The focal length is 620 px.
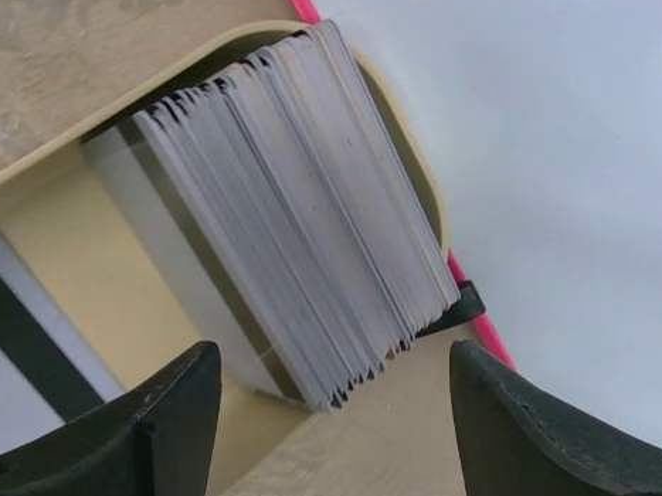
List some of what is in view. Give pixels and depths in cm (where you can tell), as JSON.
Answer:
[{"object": "tray", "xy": [12, 180]}, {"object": "cards", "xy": [295, 210], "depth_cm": 15.2}]

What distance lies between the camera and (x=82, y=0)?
181mm

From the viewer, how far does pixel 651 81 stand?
0.181 metres

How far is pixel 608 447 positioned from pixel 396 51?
0.142 m

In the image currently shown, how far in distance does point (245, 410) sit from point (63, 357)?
58 mm

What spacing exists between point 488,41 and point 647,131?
5.5cm

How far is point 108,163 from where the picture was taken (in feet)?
0.544

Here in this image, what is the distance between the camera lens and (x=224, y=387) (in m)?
0.202

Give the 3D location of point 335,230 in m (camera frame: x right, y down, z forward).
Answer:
(0.001, -0.004, 0.157)

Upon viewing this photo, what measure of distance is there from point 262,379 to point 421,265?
0.187 feet

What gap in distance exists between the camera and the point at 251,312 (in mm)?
156

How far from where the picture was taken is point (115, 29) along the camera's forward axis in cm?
18.5

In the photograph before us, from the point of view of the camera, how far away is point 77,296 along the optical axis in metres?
0.181

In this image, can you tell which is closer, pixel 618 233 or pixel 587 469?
pixel 587 469

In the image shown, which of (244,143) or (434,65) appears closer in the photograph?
(244,143)

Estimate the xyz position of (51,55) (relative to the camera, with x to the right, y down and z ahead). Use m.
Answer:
(-0.079, -0.054, 0.178)

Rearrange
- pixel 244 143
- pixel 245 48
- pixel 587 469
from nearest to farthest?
pixel 587 469, pixel 244 143, pixel 245 48

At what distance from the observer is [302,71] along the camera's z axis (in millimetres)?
152
